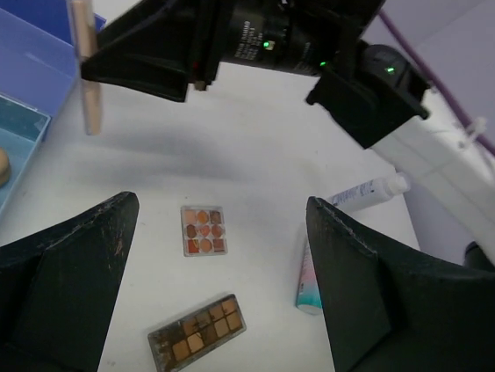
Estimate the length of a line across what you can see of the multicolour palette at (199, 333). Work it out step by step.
Real size ≈ 13.0 cm
Opposite edges: (153, 357), (241, 313)
Size in pixels = √((241 - 153)² + (357 - 313)²) = 98 px
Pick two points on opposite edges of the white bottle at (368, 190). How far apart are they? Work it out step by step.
Real size ≈ 4.1 cm
Opposite edges: (366, 182), (373, 205)
Size in pixels = √((373 - 366)² + (205 - 182)²) = 24 px
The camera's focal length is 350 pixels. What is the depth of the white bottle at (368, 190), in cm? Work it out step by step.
Distance = focal length · real size / size in pixels = 350 · 4.1 / 24 = 59.8 cm
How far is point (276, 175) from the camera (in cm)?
62.7
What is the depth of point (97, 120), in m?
0.29
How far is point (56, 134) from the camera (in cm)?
43.5
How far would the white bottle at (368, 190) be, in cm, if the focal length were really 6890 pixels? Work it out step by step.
Distance = focal length · real size / size in pixels = 6890 · 4.1 / 24 = 1177.0 cm
